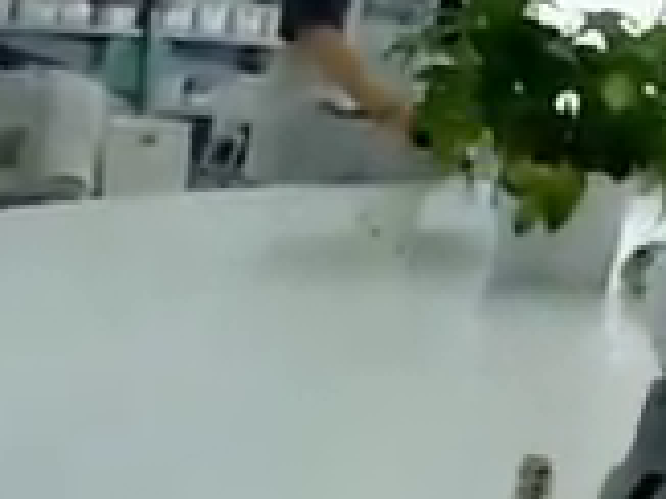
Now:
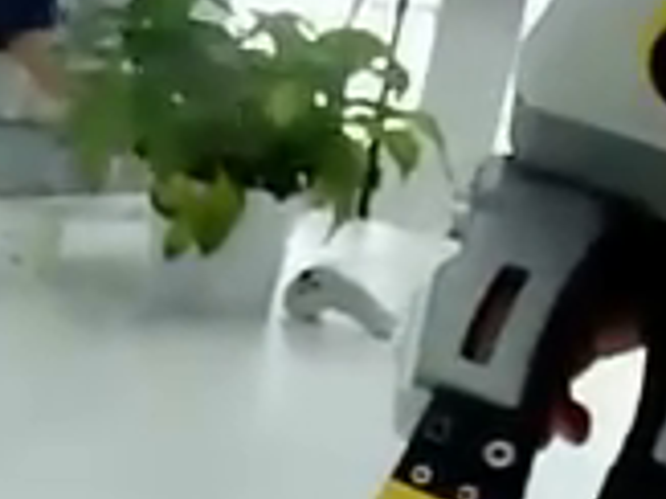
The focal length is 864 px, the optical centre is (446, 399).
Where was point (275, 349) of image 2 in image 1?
[614, 317]
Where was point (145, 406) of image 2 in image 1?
[506, 354]
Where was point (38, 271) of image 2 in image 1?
[396, 243]
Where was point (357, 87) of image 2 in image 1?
out of view
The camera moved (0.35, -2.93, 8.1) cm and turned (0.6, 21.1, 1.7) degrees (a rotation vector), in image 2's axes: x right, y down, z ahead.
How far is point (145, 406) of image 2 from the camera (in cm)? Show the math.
Match in image 1: (506, 354)
Lens distortion: too large to triangulate
Depth by eye ≈ 53.6 cm
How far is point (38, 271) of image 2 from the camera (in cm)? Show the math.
Match in image 1: (396, 243)
Lens distortion: too large to triangulate
Depth by eye ≈ 84.0 cm
